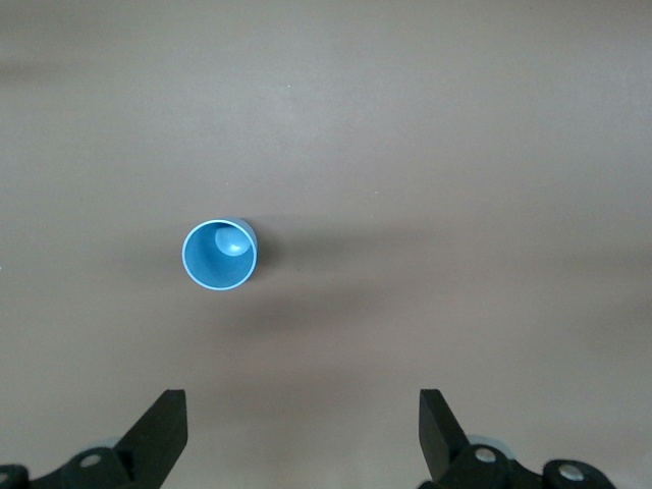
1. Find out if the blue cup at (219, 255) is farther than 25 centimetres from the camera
yes
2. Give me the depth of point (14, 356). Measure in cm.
approximately 53.0 centimetres
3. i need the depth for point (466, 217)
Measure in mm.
approximately 539 millimetres
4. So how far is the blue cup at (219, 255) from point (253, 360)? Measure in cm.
approximately 16.4 centimetres
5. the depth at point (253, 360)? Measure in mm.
approximately 564 millimetres
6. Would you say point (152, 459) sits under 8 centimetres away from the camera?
no
